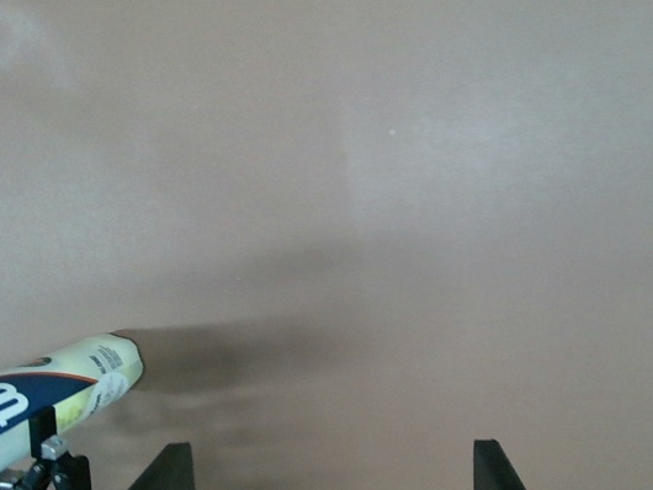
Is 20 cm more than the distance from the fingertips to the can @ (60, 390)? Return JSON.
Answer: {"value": false}
